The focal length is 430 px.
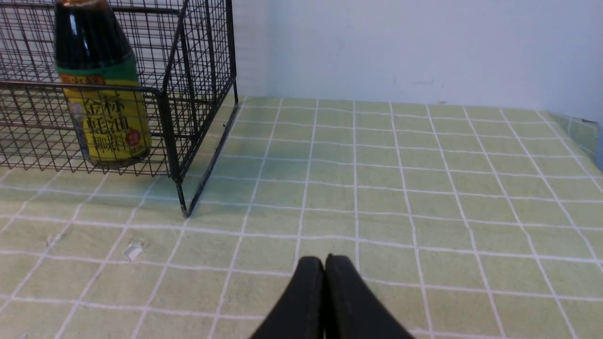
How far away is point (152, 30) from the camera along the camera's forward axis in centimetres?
55.8

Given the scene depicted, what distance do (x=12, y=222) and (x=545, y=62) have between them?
618 mm

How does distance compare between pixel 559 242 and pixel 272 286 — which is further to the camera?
pixel 559 242

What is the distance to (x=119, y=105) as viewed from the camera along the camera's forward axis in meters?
0.372

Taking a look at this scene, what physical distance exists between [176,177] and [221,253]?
75 millimetres

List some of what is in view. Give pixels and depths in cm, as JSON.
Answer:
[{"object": "yellow-labelled bottle", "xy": [106, 111], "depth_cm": 37.0}]

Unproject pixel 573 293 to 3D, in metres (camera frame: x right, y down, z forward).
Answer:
(0.199, 0.088, 0.324)

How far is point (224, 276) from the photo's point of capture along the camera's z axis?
32.8 cm

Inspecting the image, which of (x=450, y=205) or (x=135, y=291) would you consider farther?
(x=450, y=205)

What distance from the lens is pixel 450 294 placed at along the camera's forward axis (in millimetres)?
319

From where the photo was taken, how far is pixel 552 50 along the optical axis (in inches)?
21.39

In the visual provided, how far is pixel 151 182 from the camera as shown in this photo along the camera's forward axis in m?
0.425

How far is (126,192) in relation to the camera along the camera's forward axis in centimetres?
41.0

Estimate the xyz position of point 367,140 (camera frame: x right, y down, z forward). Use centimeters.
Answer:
(6.8, -4.4, 51.0)

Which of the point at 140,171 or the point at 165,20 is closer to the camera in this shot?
the point at 140,171

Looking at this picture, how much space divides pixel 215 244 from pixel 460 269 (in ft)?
0.657

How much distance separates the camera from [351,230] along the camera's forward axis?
37.7 cm

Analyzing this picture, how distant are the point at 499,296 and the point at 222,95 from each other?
35.4 centimetres
